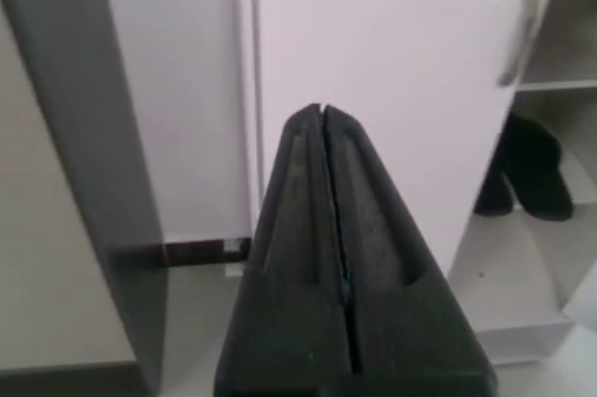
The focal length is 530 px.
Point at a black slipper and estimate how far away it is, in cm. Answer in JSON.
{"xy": [531, 149], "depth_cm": 79.7}
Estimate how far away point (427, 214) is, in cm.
65.3
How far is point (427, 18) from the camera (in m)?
0.466
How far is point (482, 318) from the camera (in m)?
0.863
